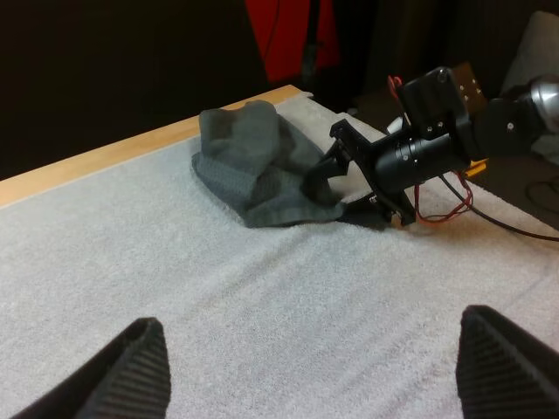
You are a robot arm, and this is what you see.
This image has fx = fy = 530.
<question>Could you estimate how far the spot at (133, 296) is from the camera?</question>
<answer>0.555 m.</answer>
<question>Could you estimate how far the spot at (416, 113) is from the camera?</question>
<answer>0.548 m.</answer>
<question>Could you estimate how far the spot at (34, 141) is from the camera?</question>
<answer>1.036 m.</answer>
<question>Could you estimate how far the spot at (63, 135) is from the camera?</question>
<answer>1.074 m.</answer>
<question>Could you estimate how far the spot at (172, 73) is from the camera?</question>
<answer>1.172 m.</answer>
<question>Could you estimate how far the spot at (239, 201) is from the camera?</question>
<answer>0.650 m.</answer>
